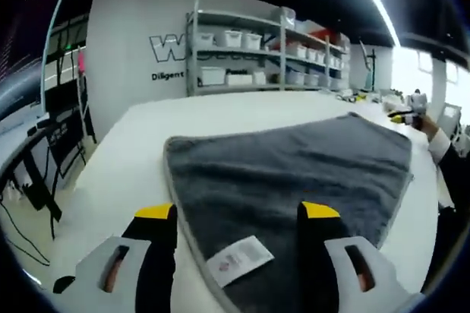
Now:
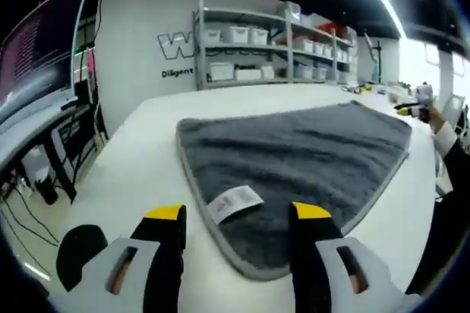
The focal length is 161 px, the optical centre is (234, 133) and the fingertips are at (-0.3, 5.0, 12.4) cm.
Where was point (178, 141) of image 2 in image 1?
[166, 164]
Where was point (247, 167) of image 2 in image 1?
[250, 205]
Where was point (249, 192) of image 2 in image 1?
[256, 247]
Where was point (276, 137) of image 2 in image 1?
[278, 163]
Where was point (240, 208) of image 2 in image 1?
[247, 270]
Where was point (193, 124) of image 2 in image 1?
[182, 143]
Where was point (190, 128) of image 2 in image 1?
[179, 148]
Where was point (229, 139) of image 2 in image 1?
[225, 165]
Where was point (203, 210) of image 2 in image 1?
[201, 265]
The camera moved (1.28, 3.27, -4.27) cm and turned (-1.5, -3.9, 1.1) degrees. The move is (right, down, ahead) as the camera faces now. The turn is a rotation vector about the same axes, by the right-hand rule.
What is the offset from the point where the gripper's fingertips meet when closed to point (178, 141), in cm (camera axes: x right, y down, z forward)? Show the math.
In image 1: (166, 164)
Lens distortion: too large to triangulate
Depth ~ 28.1 cm
Right of the camera ~ -10.1 cm
Down from the camera ~ 1.4 cm
Offset = (right, down, depth) - fingertips = (-10.1, 1.4, 28.1) - (-0.3, 5.0, 12.4) = (-9.8, -3.6, 15.7) cm
Between the fingers? no
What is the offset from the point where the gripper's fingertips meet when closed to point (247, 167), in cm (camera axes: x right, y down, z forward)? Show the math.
In image 1: (250, 205)
Lens distortion: too large to triangulate
Depth ~ 21.0 cm
Right of the camera = (x - centre x) * depth / focal length = (247 - 234) * 21.0 / 161 = 1.7 cm
Down from the camera = (y - centre y) * depth / focal length = (167 - 133) * 21.0 / 161 = 4.4 cm
Offset = (right, down, depth) - fingertips = (1.7, 4.4, 21.0) - (-0.3, 5.0, 12.4) = (2.0, -0.6, 8.6) cm
Between the fingers? no
